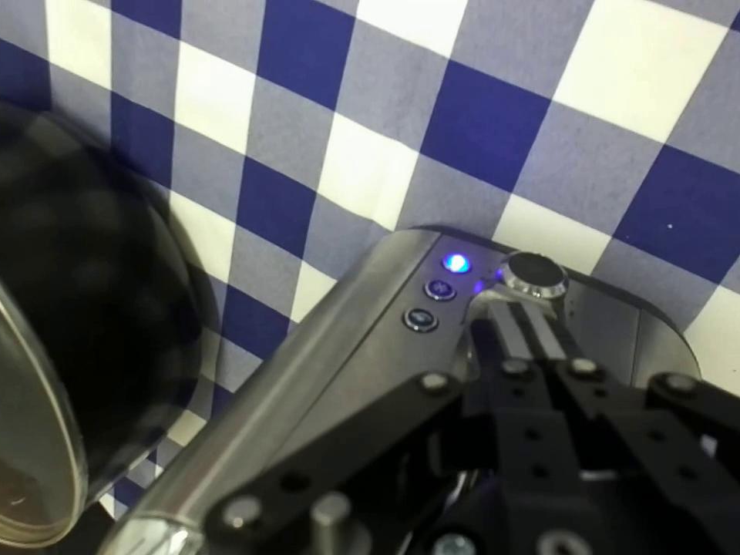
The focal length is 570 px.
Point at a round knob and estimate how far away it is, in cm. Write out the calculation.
Pixel: (529, 272)
Edges: (502, 264), (566, 284)
Size in pixels = √((566 − 502)² + (284 − 264)²) = 67 px
Real size ≈ 2.3 cm
Distance from the camera = focal length × real size ÷ size in pixels = 570 × 2.3 ÷ 67 = 19.6 cm
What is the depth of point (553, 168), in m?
0.228
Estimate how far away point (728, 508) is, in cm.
8.0
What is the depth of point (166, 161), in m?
0.313
